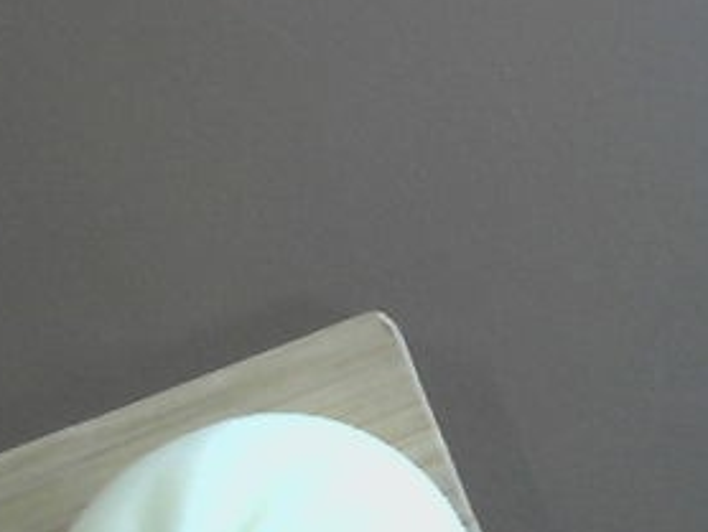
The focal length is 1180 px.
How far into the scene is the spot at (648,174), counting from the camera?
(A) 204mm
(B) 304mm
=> (A) 204mm
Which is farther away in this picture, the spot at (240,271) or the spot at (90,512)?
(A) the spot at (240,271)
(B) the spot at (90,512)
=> (A) the spot at (240,271)
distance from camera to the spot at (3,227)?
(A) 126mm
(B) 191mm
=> (B) 191mm
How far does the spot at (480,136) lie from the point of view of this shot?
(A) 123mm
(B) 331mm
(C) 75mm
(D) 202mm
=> (D) 202mm
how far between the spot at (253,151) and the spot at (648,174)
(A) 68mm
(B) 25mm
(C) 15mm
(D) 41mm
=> (A) 68mm
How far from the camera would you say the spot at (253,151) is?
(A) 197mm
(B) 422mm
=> (A) 197mm
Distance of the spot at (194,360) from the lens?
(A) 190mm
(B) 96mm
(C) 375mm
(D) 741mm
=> (A) 190mm
